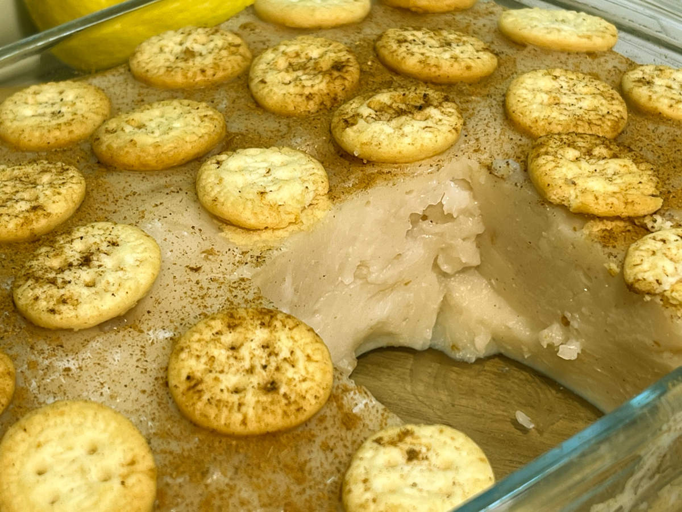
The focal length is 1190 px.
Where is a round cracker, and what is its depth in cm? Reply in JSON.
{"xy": [249, 371], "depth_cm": 31.6}
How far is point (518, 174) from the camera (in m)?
0.397
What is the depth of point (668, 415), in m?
0.280
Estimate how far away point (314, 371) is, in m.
0.317
